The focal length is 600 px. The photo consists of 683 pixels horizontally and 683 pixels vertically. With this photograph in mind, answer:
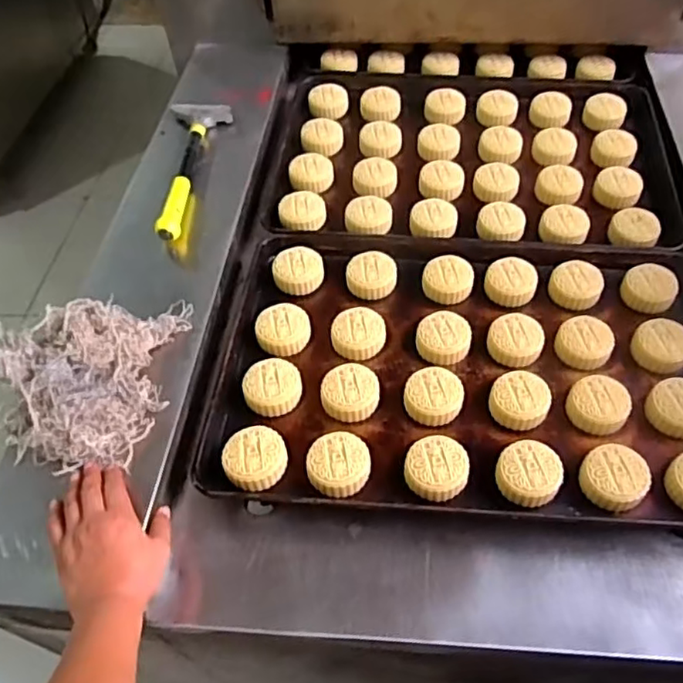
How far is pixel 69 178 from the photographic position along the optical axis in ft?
8.07

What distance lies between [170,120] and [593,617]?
0.94m

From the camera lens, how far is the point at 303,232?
87.4 centimetres

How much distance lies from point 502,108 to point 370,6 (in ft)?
0.92

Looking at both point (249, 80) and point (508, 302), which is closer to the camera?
point (508, 302)

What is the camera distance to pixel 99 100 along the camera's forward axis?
8.223ft

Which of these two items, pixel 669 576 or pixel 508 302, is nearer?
pixel 669 576

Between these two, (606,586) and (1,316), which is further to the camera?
(1,316)

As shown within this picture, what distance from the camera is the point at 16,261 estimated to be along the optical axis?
6.785 ft

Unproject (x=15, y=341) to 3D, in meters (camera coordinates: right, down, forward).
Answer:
(-0.354, 0.006, 0.690)

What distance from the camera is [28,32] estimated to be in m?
2.47

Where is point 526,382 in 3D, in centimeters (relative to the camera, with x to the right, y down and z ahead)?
(21.5, 5.1, 67.9)

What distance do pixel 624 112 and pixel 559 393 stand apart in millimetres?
565

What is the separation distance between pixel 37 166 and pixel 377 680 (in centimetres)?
215.6

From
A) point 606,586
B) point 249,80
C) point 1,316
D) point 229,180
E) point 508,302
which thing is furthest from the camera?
point 1,316

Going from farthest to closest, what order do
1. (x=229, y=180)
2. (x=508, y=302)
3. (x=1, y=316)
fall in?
(x=1, y=316) → (x=229, y=180) → (x=508, y=302)

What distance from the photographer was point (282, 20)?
3.587ft

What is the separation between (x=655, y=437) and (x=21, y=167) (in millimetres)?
2424

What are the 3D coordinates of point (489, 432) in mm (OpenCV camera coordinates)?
(174, 109, 680)

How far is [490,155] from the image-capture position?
97.3 centimetres

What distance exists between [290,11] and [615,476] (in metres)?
0.92

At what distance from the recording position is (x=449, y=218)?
0.87 m

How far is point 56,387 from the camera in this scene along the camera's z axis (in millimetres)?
649
